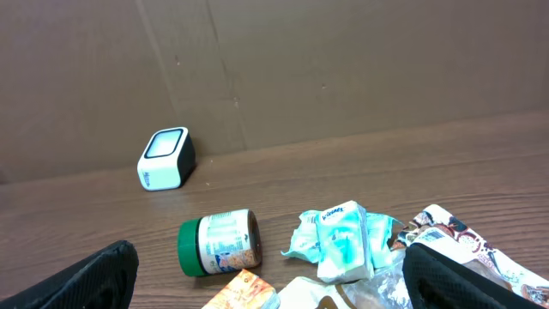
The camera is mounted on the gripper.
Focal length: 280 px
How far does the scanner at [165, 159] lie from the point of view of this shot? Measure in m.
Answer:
0.543
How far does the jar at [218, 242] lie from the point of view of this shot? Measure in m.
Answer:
0.300
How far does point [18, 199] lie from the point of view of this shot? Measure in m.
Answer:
0.683
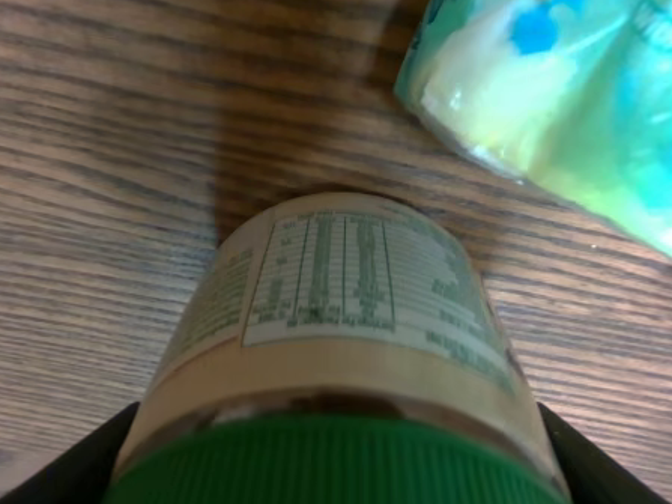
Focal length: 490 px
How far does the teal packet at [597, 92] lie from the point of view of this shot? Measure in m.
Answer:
0.065
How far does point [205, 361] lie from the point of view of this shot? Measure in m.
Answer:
0.063
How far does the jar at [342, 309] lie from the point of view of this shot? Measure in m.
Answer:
0.067
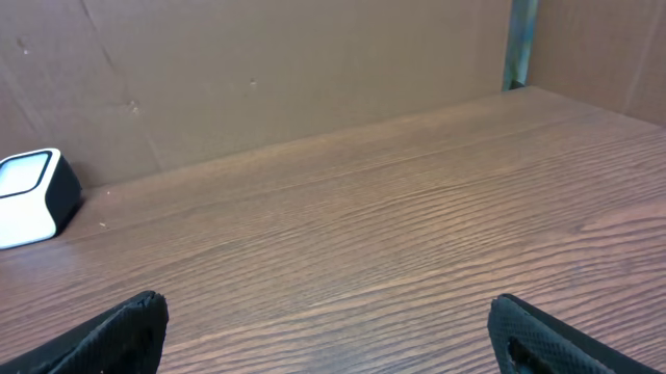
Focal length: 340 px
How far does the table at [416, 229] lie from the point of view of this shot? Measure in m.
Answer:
0.362
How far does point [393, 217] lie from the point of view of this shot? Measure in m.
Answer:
0.385
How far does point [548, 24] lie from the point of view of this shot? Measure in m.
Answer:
0.591
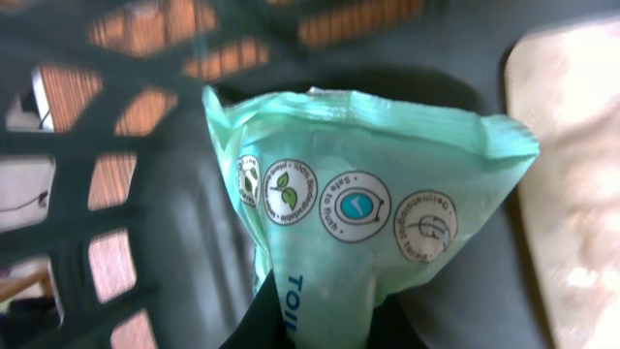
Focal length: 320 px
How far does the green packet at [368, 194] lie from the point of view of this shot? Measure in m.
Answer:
0.065
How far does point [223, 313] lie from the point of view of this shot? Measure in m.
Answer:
0.119
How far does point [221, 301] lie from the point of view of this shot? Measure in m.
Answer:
0.119
